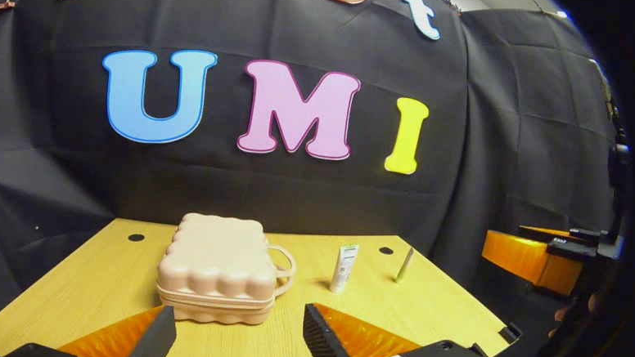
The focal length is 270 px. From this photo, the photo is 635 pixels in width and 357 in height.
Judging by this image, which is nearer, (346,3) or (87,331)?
(87,331)

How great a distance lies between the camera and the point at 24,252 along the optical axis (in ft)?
1.23

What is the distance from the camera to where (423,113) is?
92.8 cm

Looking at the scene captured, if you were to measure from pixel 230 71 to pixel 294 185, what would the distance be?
0.45 meters

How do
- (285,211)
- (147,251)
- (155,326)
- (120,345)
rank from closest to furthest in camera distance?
(120,345) → (155,326) → (147,251) → (285,211)

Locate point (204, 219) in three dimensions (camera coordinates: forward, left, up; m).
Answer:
(0.603, 0.281, -0.118)

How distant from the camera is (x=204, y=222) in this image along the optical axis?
0.58 m

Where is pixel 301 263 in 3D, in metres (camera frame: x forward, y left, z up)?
(0.740, 0.037, -0.284)

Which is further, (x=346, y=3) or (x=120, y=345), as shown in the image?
(x=346, y=3)

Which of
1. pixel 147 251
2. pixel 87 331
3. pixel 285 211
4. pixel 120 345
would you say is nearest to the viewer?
pixel 120 345

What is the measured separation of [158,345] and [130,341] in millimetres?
17

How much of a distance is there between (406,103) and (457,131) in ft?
1.07

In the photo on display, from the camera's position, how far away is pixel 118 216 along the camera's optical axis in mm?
696

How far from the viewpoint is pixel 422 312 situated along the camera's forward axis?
0.57 metres

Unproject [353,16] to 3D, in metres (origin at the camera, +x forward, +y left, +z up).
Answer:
(0.742, -0.173, 0.621)

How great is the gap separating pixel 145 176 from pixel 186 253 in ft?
1.39

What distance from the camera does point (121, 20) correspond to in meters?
0.47

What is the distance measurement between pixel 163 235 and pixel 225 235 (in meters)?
0.32

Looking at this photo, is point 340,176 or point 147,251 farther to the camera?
point 340,176

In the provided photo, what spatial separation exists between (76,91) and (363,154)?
0.96 meters

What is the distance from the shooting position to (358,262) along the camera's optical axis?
811 mm

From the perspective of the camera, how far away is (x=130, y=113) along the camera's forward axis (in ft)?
1.90

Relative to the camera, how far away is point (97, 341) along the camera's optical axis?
0.06m
